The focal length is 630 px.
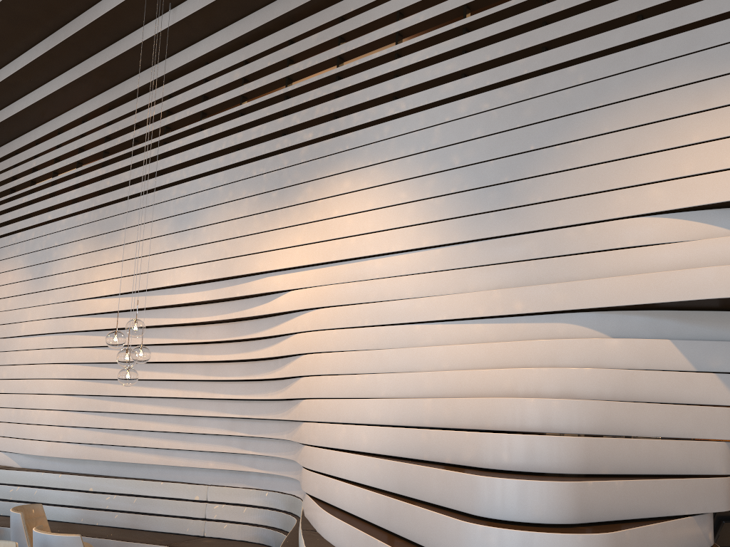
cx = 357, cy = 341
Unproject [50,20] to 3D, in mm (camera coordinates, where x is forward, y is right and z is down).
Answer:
(6741, -3297, -3447)

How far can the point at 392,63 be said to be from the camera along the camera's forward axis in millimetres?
4842

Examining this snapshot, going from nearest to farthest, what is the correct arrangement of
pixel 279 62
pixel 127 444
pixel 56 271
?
pixel 279 62
pixel 127 444
pixel 56 271

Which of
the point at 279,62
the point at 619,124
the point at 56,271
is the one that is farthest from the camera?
the point at 56,271

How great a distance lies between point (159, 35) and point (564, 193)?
15.2 ft

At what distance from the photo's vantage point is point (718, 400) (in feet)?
10.9

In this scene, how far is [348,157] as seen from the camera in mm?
4992

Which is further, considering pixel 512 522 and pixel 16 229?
pixel 16 229

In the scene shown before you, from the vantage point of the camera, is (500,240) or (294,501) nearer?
(500,240)

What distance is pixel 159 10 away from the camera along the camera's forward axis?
19.1ft

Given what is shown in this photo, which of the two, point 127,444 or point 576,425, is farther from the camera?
point 127,444

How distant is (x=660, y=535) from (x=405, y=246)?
2.56m

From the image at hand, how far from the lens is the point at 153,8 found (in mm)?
6186

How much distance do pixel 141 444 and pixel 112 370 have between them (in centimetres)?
88

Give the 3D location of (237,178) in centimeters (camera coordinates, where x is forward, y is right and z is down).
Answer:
(578, -111, -150)

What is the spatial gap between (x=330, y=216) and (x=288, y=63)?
1.69 meters

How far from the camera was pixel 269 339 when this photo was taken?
5563 millimetres

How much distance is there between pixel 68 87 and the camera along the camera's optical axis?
7438 millimetres

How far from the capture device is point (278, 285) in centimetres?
533

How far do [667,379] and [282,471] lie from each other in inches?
148

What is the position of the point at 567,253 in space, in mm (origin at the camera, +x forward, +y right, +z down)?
(3838, 1283, -535)

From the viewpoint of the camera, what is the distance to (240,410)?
620 cm

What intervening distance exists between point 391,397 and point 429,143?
1.85 meters
